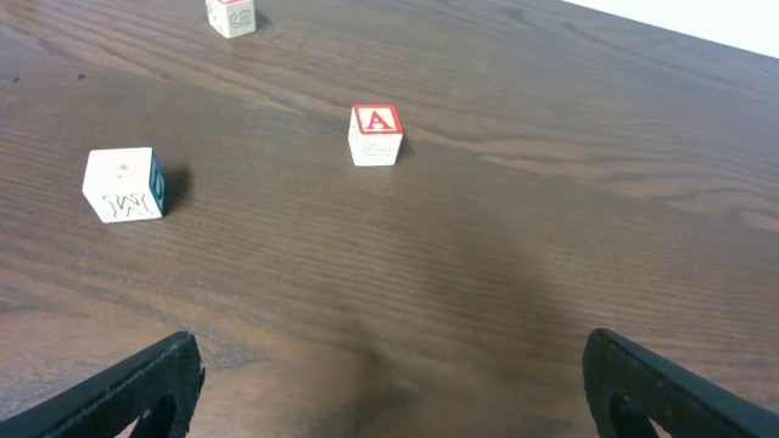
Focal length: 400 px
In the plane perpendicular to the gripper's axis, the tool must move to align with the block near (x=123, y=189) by 136 millimeters to the left and 0 millimeters up.
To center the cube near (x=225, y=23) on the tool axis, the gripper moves 137 millimeters to the left and 83 millimeters up.
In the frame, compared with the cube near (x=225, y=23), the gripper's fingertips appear lower.
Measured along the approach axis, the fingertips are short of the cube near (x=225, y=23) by 294 millimeters.
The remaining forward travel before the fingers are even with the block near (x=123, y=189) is 118 millimeters.
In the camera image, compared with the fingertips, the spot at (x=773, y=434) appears lower.
